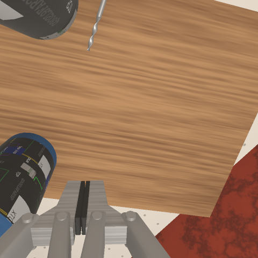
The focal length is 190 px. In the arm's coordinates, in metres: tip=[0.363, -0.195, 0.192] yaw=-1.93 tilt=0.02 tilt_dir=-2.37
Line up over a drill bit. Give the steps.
Drill bit: at (96, 25)
Going straight down, the gripper lands at: (90, 133)
Offset right in the picture ~ 0.007 m
Offset up in the picture ~ 0.106 m
Picture right, in the arm's axes = (cos(yaw), sin(yaw)) = (cos(-1.93), sin(-1.93)) = (-0.352, -0.936)
Picture up, in the arm's axes = (-sin(yaw), cos(yaw)) = (0.936, -0.352)
Move = offset right * picture right + offset up * picture up = 0.007 * (-0.352, -0.936) + 0.106 * (0.936, -0.352) = (0.097, -0.044) m
New position = tip + move = (0.363, -0.195) + (0.097, -0.044) = (0.460, -0.239) m
Length of the move = sqrt(0.097**2 + (-0.044)**2) = 0.107 m
Already lined up (within 0.02 m)? 0.107 >= 0.02, so no
